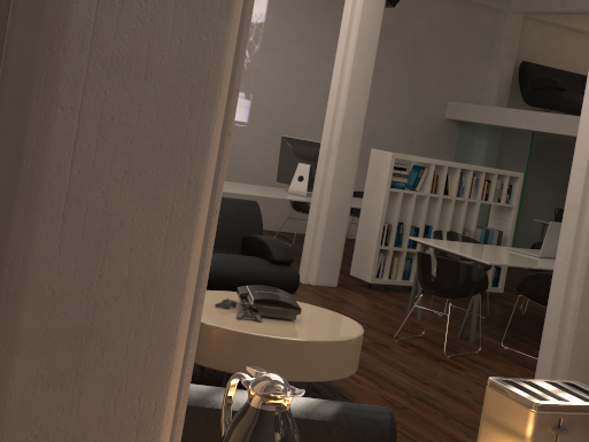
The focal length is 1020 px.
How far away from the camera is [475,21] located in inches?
801

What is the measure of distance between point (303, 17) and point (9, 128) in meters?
16.8

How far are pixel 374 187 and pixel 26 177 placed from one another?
12070 mm

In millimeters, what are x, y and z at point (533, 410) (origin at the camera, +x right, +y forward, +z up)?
(724, 3090, -573)

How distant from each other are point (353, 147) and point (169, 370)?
11.4 meters

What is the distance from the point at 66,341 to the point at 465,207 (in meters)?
12.7

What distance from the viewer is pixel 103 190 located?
2083mm

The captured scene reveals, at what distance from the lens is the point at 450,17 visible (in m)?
20.0

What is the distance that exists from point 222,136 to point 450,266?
8444 millimetres

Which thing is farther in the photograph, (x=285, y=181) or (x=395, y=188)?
(x=285, y=181)

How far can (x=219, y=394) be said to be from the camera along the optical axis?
3.89 m

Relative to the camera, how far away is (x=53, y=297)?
2.08 m

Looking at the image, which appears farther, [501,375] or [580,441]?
[501,375]

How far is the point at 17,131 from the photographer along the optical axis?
6.81 ft

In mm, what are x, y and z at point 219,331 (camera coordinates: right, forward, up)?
(-543, 7606, -804)

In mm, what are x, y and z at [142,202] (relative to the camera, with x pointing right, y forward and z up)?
(-311, 2127, 39)

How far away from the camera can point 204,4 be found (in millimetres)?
2112

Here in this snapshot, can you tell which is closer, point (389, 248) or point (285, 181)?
point (389, 248)

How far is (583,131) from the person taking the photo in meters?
9.35

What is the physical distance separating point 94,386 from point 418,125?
60.2 feet

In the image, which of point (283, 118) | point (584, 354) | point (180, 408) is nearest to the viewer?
point (180, 408)

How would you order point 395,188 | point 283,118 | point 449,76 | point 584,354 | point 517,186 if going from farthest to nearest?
point 449,76 → point 283,118 → point 517,186 → point 395,188 → point 584,354

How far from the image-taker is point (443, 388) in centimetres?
919
